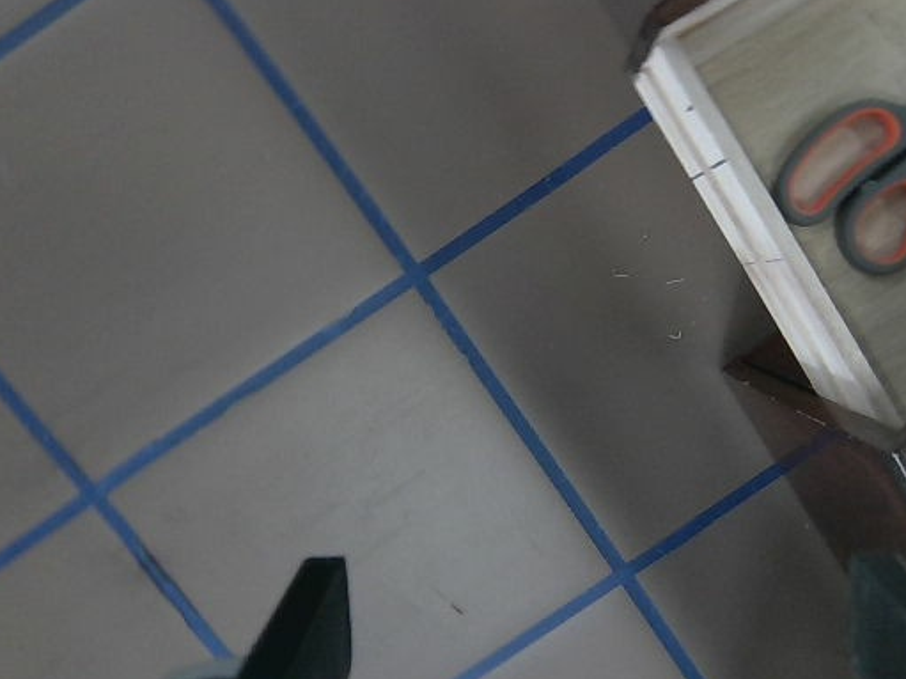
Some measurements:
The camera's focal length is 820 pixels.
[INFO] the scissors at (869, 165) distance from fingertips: 30.5 centimeters
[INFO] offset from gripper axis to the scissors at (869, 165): right 14.9 centimeters / up 11.4 centimeters
